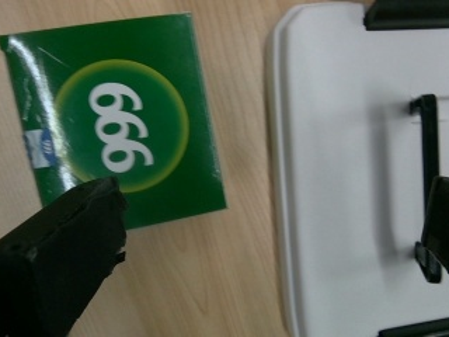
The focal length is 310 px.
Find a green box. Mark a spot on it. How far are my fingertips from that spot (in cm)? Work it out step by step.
Where the fingertips would meet: at (271, 186), depth ≈ 11.2 cm
Green box: at (107, 77), depth ≈ 12.2 cm
Ahead = object depth - fingertip depth = 12.2 - 11.2 = 1.0 cm
Right of the fingertips ≈ -6.5 cm
Down from the fingertips ≈ -4.3 cm
Straight-line distance = √(ahead² + right² + down²) = √(1.0² + (-6.5)² + (-4.3)²) = 7.9 cm
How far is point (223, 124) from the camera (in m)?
0.20
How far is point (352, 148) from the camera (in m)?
0.19
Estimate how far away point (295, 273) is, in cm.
20.4
